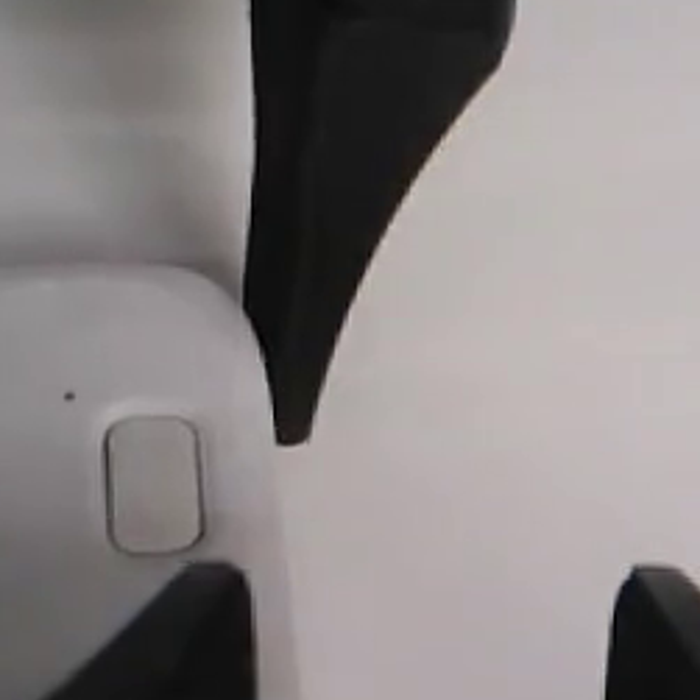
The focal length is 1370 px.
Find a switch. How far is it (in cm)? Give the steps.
Pixel: (154, 517)
Endpoints: (151, 418), (159, 554)
Span in pixels = √((159 − 151)² + (554 − 418)²) = 136 px
Real span ≈ 1.8 cm
Depth = focal length × real span ÷ span in pixels = 1370 × 1.8 ÷ 136 = 18.1 cm
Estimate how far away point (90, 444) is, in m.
0.173
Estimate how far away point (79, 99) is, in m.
0.226
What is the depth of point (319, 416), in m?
0.211
